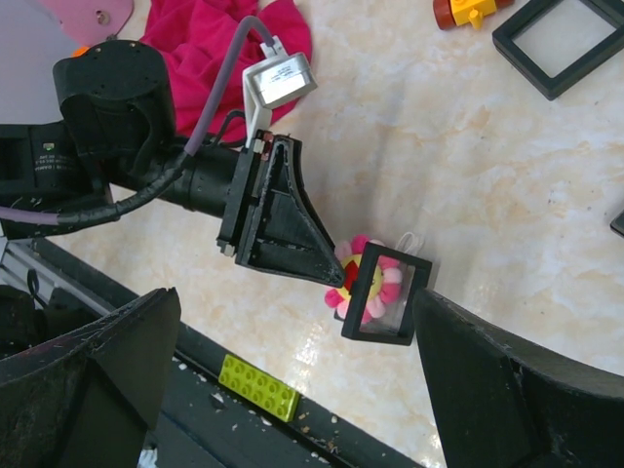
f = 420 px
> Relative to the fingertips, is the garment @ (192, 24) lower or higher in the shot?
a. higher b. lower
a. higher
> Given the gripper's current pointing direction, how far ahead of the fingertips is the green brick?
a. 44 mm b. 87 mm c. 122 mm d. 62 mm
b. 87 mm
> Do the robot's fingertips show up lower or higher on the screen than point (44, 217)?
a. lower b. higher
a. lower
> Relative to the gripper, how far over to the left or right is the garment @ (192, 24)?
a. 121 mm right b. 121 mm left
b. 121 mm left
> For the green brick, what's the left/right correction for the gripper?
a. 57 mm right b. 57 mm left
b. 57 mm left
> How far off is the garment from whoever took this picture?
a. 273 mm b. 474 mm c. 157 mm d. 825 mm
b. 474 mm
